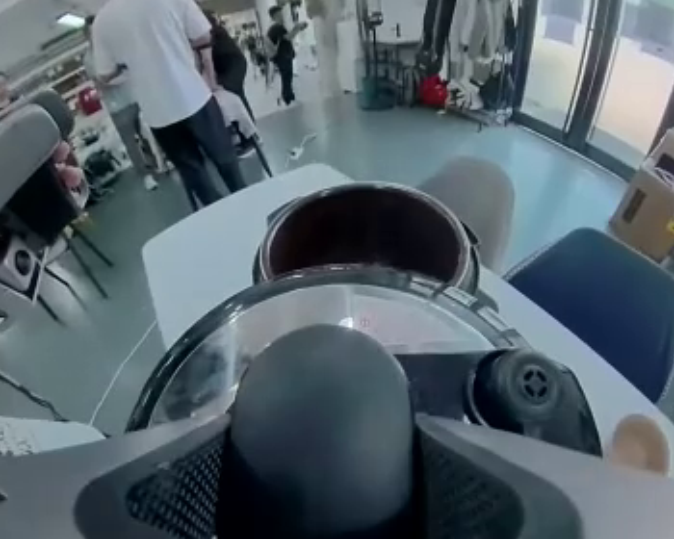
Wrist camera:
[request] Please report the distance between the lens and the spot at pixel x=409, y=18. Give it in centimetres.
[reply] 356.2
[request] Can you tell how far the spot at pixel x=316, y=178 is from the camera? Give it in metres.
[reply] 1.001
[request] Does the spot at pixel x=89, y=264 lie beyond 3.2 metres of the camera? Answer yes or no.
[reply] no
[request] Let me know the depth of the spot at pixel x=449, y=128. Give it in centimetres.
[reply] 333.0
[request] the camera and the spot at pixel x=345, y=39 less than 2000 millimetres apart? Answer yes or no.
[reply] no
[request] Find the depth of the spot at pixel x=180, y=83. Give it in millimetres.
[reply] 1359
